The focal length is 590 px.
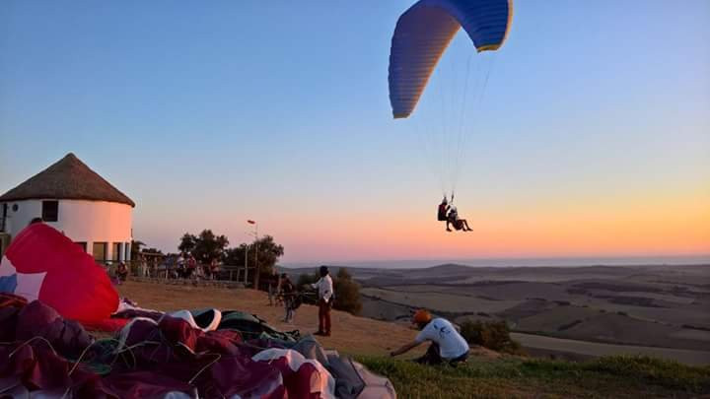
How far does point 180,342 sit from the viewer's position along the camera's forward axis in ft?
13.2

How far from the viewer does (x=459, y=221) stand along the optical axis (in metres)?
12.4

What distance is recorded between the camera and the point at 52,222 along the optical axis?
30.9 meters

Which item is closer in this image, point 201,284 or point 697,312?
point 201,284

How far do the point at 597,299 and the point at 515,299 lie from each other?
8774mm

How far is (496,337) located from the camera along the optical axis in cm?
1995

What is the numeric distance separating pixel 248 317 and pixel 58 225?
29.1 m

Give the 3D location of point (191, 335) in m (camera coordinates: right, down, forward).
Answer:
(-1.15, 0.96, 4.13)

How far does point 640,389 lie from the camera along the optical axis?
763 cm

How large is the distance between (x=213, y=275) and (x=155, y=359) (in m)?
25.9

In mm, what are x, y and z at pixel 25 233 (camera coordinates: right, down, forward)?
(-3640, 381, 6477)

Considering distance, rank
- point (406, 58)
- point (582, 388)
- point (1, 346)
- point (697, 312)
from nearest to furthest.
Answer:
point (1, 346), point (582, 388), point (406, 58), point (697, 312)

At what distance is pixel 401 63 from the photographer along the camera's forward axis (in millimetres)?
12023

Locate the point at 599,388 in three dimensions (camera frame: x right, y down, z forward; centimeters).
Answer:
(314, 244, 756)

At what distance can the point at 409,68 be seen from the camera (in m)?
12.0

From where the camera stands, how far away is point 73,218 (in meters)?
31.1

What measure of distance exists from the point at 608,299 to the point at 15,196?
57.7 metres

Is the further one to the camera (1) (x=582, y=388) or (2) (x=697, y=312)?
(2) (x=697, y=312)

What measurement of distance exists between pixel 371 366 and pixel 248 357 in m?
3.35

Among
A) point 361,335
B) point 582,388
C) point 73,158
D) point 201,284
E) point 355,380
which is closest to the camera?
point 355,380

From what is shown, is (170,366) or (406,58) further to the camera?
(406,58)

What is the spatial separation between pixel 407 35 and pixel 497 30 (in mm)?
3294

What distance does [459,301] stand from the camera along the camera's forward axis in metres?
59.6
